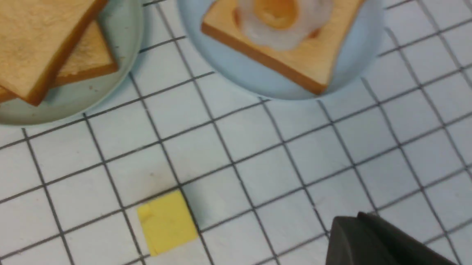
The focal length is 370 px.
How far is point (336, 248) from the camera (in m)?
0.109
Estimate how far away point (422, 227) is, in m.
0.313
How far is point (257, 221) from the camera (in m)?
0.300
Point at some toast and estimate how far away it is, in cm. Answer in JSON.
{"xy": [305, 64], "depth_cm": 31.2}
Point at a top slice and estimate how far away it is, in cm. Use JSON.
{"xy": [14, 37], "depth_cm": 27.2}
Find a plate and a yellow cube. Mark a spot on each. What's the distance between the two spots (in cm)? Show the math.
Plate: at (77, 96), depth ~ 30.3 cm
Yellow cube: at (166, 222), depth ~ 25.9 cm
Gap in the image plane ~ 12.3 cm
Depth gap = 30.3 - 25.9 = 4.4 cm
Total distance = sqrt(gap in the image plane**2 + depth gap**2) = sqrt(12.3**2 + 4.4**2) = 13.1 cm
